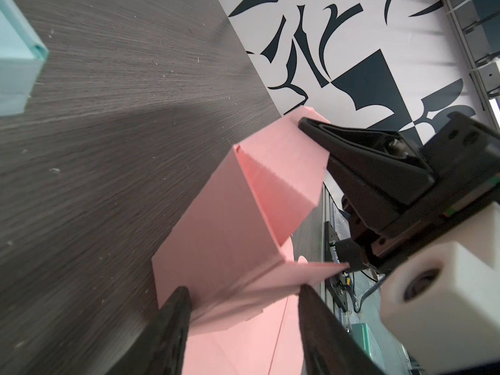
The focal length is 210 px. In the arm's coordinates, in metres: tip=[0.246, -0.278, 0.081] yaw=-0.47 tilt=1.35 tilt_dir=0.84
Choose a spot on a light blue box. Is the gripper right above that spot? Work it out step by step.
Light blue box: at (4, 46)
Spot straight below the gripper: (240, 300)
Error right in the image ≈ -0.121 m
Error up in the image ≈ 0.068 m
Image right, in the arm's axes = (cos(yaw), sin(yaw)) = (cos(-0.47), sin(-0.47)) = (0.892, -0.453)
Image up, in the arm's axes = (-sin(yaw), cos(yaw)) = (0.453, 0.892)
Move = error right · image right + error up · image up = -0.121 · (0.892, -0.453) + 0.068 · (0.453, 0.892) = (-0.077, 0.115) m
Goal = tip + move = (0.246, -0.278) + (-0.077, 0.115) = (0.169, -0.163) m
Distance to move = √((-0.077)² + 0.115²) = 0.138 m
Lined up (within 0.02 m)? 0.138 ≥ 0.02, so no
